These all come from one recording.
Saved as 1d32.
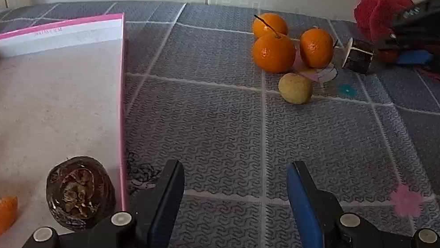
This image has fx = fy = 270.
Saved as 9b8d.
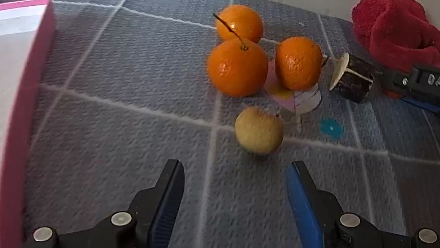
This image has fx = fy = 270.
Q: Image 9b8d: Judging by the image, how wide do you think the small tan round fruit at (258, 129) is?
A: The small tan round fruit at (258, 129) is approximately 3 centimeters in width.
